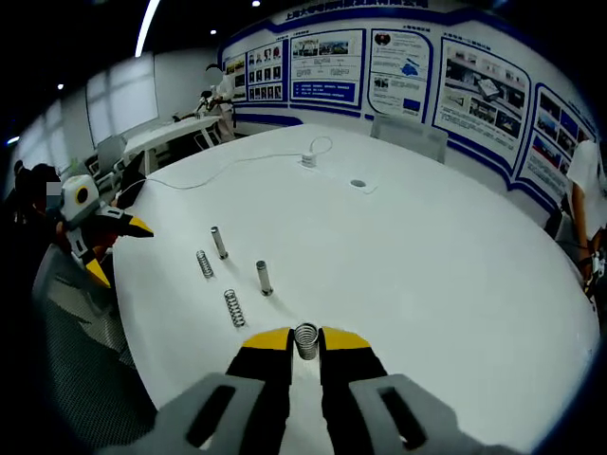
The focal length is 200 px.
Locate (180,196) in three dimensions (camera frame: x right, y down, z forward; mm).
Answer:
(-342, -101, 456)

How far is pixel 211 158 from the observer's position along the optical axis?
0.663 metres

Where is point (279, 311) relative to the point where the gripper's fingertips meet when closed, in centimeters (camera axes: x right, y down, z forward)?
(-4.0, 3.7, 11.5)

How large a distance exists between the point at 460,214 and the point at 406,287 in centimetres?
34.3

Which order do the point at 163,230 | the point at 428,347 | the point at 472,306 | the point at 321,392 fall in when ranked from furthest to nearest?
1. the point at 163,230
2. the point at 472,306
3. the point at 428,347
4. the point at 321,392

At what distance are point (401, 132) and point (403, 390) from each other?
3.697 feet

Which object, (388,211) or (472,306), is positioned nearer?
(472,306)

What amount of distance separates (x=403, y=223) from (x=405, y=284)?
0.160 metres

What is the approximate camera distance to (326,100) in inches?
84.73

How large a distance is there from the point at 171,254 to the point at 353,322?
1.059 ft

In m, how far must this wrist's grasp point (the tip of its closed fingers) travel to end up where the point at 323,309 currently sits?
0.125

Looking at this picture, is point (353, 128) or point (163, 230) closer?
point (163, 230)

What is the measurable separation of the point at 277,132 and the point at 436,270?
96.6 centimetres

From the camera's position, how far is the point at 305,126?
1.075 m

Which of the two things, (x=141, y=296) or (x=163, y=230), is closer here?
(x=141, y=296)

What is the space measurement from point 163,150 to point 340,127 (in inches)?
128.06

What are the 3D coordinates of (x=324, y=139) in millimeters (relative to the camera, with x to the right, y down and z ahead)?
(80, -431, 840)

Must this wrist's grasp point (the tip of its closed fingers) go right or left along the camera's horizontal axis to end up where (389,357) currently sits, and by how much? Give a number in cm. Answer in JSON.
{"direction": "right", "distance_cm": 9.4}

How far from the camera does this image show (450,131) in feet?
4.545

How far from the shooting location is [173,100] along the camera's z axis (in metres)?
2.848

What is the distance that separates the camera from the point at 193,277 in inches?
10.65

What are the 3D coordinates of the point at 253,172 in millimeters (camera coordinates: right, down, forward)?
(-157, -182, 552)

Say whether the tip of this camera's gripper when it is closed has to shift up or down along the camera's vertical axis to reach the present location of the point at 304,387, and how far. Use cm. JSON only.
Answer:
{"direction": "down", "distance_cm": 10.2}

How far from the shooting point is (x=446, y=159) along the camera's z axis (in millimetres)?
1589

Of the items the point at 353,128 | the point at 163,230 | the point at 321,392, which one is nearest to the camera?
the point at 321,392

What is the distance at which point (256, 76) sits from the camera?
262.4cm

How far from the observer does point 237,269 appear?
0.943 ft
